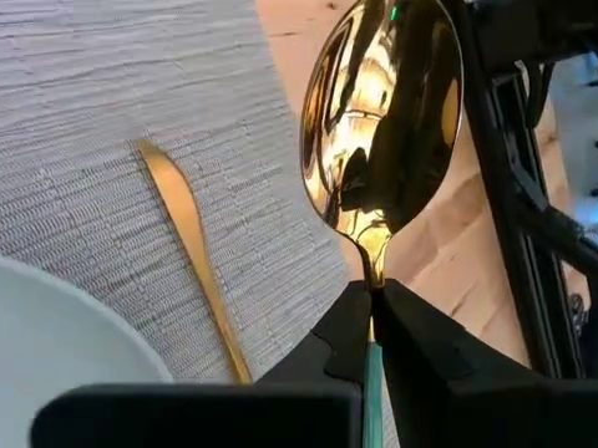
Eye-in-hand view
Need depth of the point at (371, 103) from the camera. 10.0 cm
Estimate depth: the slim gold knife seen at (189, 237). 18.1 cm
Is the separation between the point at (115, 80) and the camera under 8 cm? Yes or no? no
distance camera the shiny metal spoon seen at (384, 118) 10.0 cm
